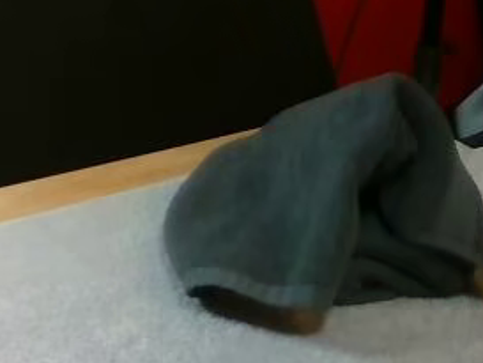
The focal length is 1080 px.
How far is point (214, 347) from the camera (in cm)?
64.2
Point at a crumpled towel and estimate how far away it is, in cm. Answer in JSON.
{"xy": [333, 208], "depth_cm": 67.6}
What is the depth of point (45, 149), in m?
1.263
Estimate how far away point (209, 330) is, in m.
0.659
